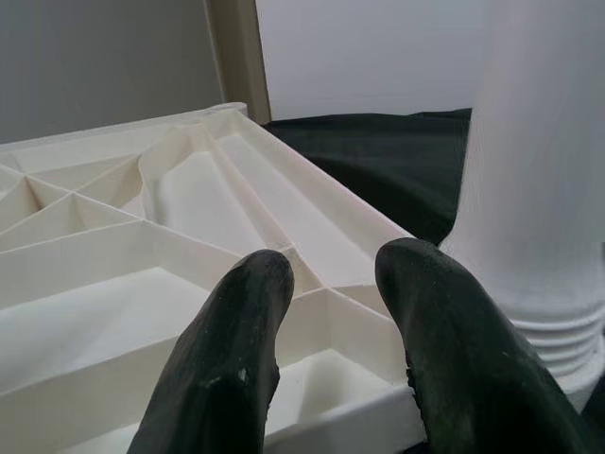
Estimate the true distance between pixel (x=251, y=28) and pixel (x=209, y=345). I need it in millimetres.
533 mm.
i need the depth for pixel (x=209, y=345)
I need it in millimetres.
61 mm.
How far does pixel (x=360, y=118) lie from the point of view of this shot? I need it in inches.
18.7 in.
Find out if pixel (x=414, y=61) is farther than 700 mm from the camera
No.
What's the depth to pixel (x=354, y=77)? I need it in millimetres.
489 mm.
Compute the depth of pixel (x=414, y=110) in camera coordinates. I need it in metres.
0.479 m.
